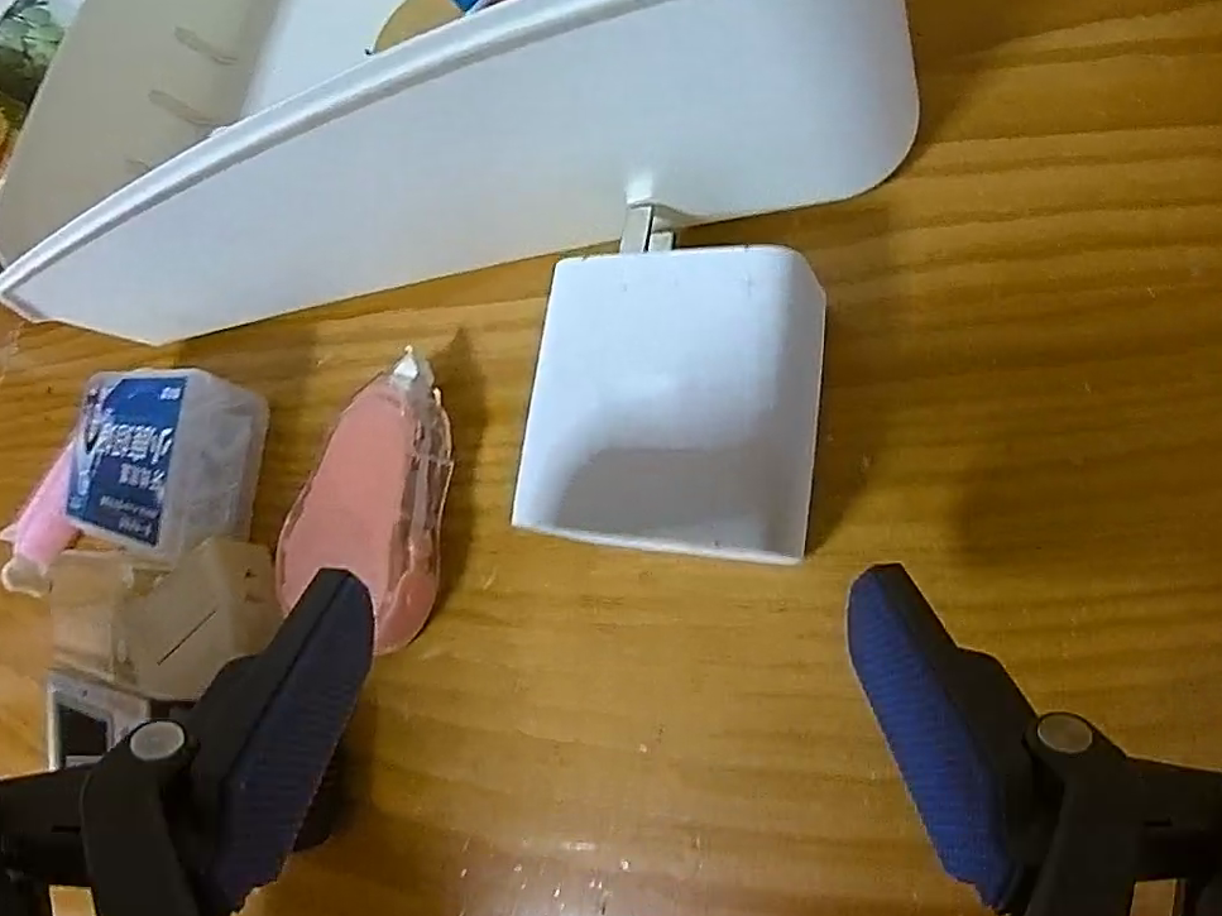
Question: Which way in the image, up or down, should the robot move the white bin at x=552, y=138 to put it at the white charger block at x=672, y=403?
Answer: Down

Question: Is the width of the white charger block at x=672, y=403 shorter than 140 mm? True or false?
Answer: True

